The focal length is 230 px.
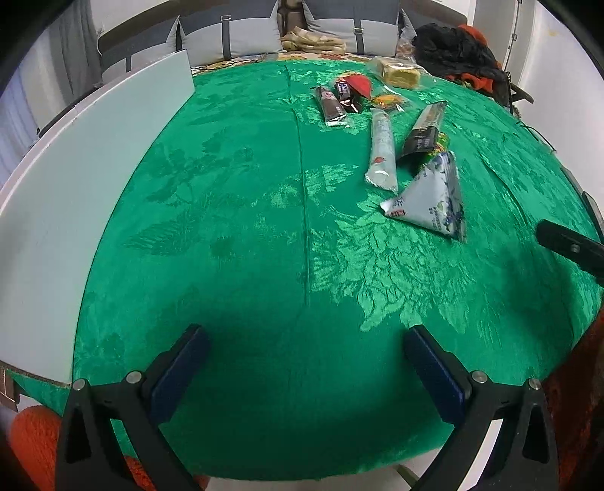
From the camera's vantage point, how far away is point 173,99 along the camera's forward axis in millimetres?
252

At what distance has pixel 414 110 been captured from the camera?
0.268m

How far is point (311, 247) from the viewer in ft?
0.458

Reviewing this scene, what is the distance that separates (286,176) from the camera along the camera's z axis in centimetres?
17.4

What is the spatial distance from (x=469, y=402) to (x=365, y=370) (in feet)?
0.190

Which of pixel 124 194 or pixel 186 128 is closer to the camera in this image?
pixel 124 194

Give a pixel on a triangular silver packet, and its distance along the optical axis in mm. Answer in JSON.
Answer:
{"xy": [430, 200], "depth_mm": 130}

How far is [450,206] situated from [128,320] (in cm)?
22.0

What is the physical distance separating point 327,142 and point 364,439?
0.230 m

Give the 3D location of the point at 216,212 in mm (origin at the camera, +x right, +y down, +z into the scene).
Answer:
(-63, -33, 156)

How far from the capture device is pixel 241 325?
11.6 centimetres

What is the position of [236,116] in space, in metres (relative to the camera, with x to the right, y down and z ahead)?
(-0.085, -0.178, 0.241)

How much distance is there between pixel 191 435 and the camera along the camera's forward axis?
0.273ft

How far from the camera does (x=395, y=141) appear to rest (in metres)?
0.208

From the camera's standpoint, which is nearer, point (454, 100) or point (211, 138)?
point (211, 138)

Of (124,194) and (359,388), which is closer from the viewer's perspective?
(359,388)

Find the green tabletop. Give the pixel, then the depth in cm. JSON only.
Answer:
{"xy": [245, 227], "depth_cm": 14.9}

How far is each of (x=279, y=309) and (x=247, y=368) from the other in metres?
0.035

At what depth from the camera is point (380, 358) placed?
10.6cm
